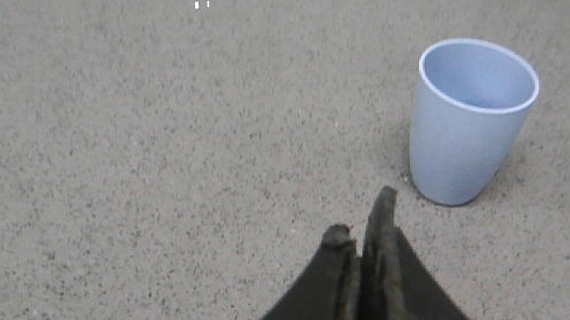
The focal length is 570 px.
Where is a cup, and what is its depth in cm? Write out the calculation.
Position in the image: (476, 88)
Endpoints: (461, 204), (483, 41)
Apparent span = √((483 − 461)² + (204 − 41)²) = 164 px
Actual span ≈ 11.8 cm
Depth = focal length × actual span ÷ apparent span = 570 × 11.8 ÷ 164 = 41.0 cm
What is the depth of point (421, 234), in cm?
40.0
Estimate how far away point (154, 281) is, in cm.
35.0
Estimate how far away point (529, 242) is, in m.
0.406
